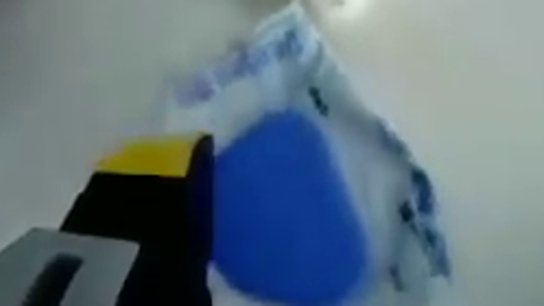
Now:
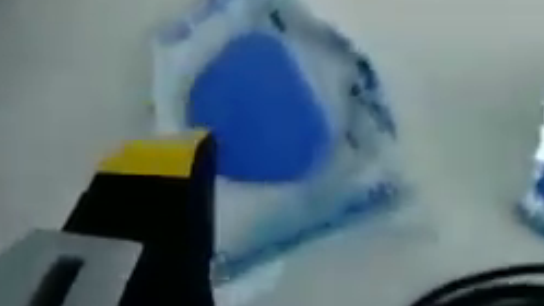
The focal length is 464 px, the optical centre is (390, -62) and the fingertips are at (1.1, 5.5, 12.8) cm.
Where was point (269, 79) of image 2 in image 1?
[304, 174]
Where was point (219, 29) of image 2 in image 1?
[249, 97]
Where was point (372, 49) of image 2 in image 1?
[428, 161]
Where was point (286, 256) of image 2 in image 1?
out of view
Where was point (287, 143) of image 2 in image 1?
[318, 261]
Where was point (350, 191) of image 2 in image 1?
out of view
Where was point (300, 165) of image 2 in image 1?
[332, 292]
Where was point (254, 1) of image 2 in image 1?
[292, 69]
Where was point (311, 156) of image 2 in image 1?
[346, 282]
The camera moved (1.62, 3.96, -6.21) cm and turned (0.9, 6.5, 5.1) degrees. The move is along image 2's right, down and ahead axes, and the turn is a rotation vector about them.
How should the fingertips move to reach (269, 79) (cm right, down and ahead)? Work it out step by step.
Match in image 1: (304, 174)
Lens distortion: too large to triangulate
Estimated depth ≈ 24.4 cm
Right of the camera ≈ -6.7 cm
Down from the camera ≈ 7.9 cm
From the fingertips = (right, down, depth) - fingertips = (-6.7, 7.9, 24.4) - (1.1, 5.5, 12.8) = (-7.8, 2.4, 11.6) cm
Between the fingers? no
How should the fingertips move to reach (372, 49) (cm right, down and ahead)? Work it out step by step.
Match in image 1: (428, 161)
Lens distortion: too large to triangulate
Estimated depth ≈ 26.7 cm
Right of the camera = (x - centre x) · depth / focal length = (372 - 390) · 26.7 / 464 = -1.0 cm
Down from the camera = (y - centre y) · depth / focal length = (49 - (-62)) · 26.7 / 464 = 6.4 cm
From the fingertips = (right, down, depth) - fingertips = (-1.0, 6.4, 26.7) - (1.1, 5.5, 12.8) = (-2.1, 0.9, 13.9) cm
Between the fingers? no
